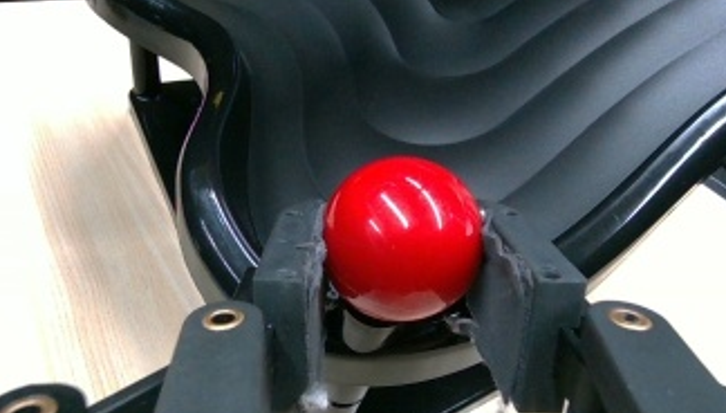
From where this photo was taken, how far away is point (408, 227) (metres)?
0.084 meters.
From where this photo was taken, how far away is point (314, 160) (metres)?
0.158 meters.
From where this photo was taken, how far away is point (505, 182) (metres)?
0.141 meters.
From where this photo was taken, how far away is point (50, 227) (metres)?
0.243 meters.
